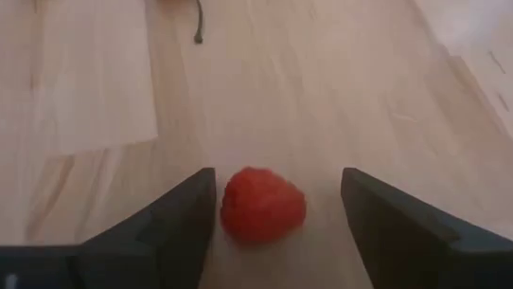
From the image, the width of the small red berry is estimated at 2.8 cm.
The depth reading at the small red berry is 9.7 cm.
